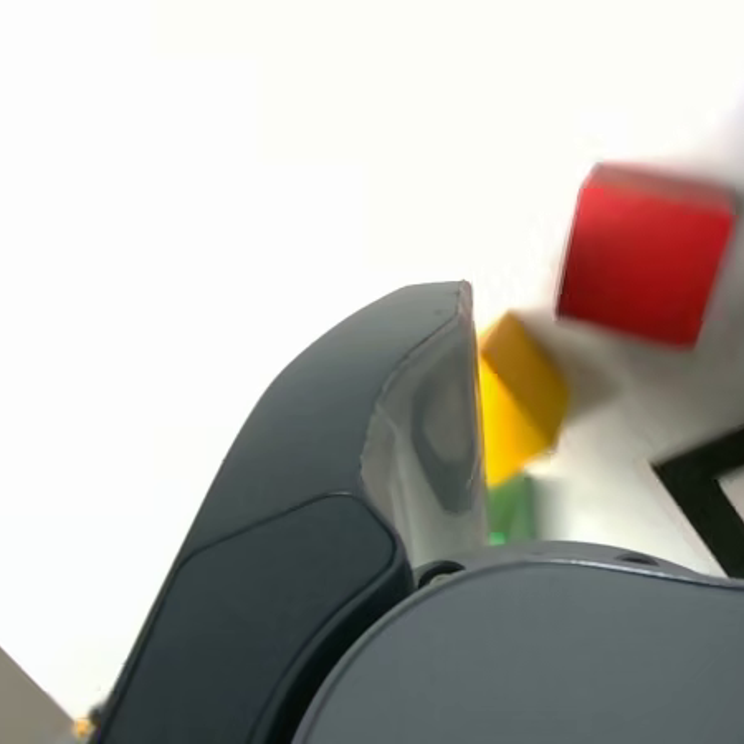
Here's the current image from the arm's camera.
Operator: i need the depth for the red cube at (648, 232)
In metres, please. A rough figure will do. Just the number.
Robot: 0.17
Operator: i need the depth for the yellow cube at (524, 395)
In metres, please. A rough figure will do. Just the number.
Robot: 0.21
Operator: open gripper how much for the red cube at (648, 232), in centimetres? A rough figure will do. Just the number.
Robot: 4
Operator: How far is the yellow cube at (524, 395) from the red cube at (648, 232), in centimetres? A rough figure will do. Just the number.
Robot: 7
